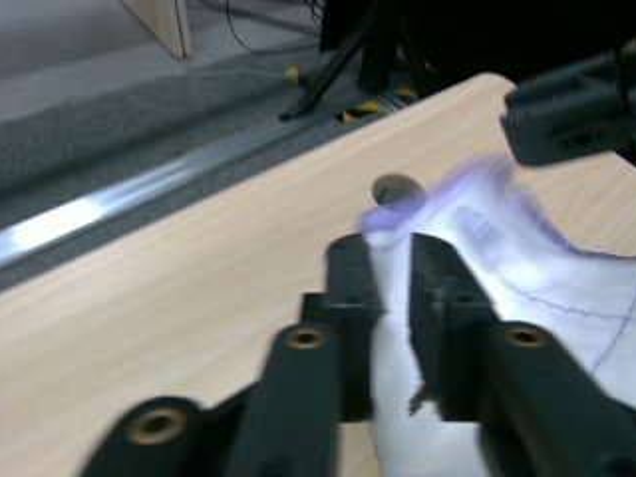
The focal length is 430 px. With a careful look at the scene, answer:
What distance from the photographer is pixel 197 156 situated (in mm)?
1208

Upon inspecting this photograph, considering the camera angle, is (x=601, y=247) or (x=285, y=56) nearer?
(x=601, y=247)

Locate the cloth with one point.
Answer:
(631,299)

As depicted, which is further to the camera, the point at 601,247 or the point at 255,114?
the point at 255,114

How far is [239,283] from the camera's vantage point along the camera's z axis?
31.4 cm

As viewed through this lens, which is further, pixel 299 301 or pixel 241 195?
pixel 241 195

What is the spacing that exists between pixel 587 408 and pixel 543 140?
0.126 meters

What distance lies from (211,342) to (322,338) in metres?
0.235

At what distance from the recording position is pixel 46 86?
51.79 inches

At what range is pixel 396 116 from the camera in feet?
1.453

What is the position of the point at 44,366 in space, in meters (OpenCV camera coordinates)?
(-0.162, 0.077, 0.270)

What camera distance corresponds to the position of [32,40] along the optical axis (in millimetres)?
1432

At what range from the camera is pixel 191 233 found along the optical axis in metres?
0.335

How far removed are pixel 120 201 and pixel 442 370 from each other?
45.11 inches

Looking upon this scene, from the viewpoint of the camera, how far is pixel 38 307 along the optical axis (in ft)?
0.956

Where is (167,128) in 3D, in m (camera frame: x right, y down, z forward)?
(-0.427, -0.317, 1.275)

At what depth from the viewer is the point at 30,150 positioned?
117.4cm

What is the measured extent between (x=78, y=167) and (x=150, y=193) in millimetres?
209
